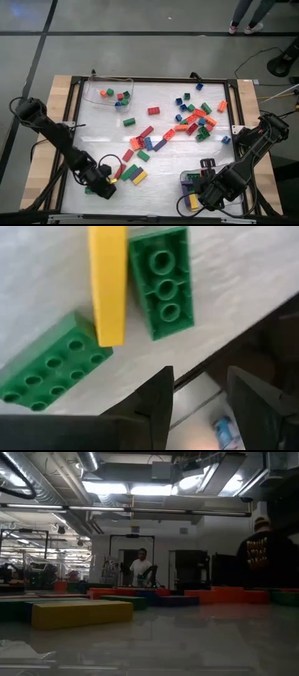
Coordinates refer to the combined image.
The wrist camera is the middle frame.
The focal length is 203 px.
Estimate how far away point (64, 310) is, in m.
0.12
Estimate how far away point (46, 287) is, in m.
0.11
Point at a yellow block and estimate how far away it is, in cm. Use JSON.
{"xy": [108, 284], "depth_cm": 9.8}
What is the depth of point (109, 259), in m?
0.09
